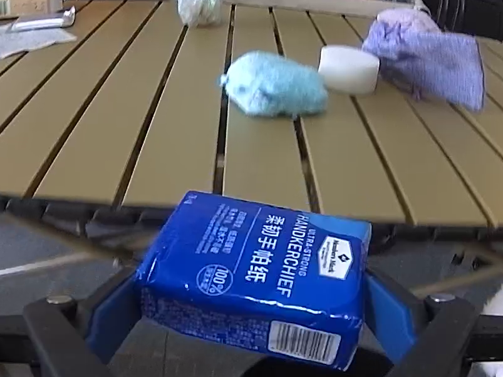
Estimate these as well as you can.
Query: Given that the purple cloth pouch won't move, must the white foam disc go left or right to reach it?
Result: right
Query: To end up at the blue fluffy ball, should the purple cloth pouch be nudged left or right?
Result: left
Query: Fingers open to 3 cm. Is the white foam disc narrow enough for them? Answer yes or no.
Result: No
Query: For a robot that picked up the white foam disc, which way would it carry it to reach the blue tissue pack, left or right in the frame?
Result: left
Query: Relative to the blue tissue pack, is the blue fluffy ball up or down in the image?
Result: up
Query: In the frame, which way do you look from the blue tissue pack to find the white foam disc: down or up?
Result: up
Query: To head to the purple cloth pouch, should the blue tissue pack move down or up in the image?
Result: up
